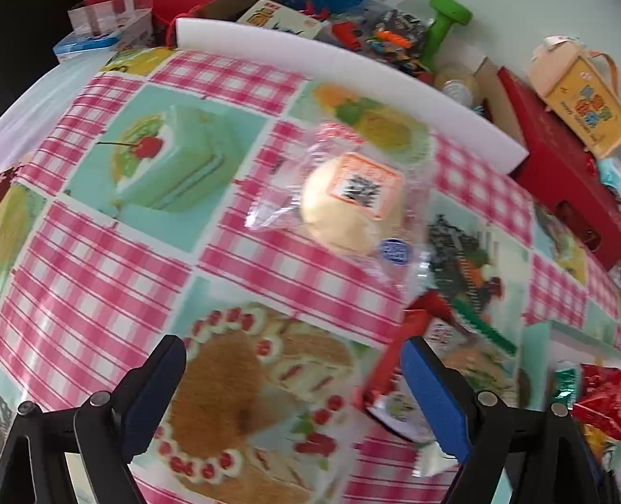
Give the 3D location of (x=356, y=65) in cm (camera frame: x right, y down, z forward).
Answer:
(4.7, -17.6, 23.1)

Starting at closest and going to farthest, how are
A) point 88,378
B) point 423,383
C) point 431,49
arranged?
1. point 423,383
2. point 88,378
3. point 431,49

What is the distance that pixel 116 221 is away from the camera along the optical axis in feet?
0.50

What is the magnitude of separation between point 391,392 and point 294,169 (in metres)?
0.13

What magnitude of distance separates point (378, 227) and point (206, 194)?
0.347ft

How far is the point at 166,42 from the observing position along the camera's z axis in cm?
25.3

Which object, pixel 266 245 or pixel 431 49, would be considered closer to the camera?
pixel 266 245

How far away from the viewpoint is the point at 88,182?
15.4cm

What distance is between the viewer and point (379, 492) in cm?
12.4

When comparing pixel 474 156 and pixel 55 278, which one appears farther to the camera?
pixel 474 156

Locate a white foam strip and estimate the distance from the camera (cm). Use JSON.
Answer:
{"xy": [340, 62], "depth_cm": 23.3}

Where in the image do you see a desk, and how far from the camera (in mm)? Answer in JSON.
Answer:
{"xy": [113, 275], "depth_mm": 140}

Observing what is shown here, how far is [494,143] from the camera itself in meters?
0.24

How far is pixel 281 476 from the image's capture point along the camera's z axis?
119mm

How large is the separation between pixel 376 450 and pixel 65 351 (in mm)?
190

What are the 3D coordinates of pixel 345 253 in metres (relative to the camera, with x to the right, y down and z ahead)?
(0.020, 0.001, 0.165)

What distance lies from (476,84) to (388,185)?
335mm

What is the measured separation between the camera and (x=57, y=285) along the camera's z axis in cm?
12.7

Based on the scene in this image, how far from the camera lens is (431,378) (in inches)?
3.39
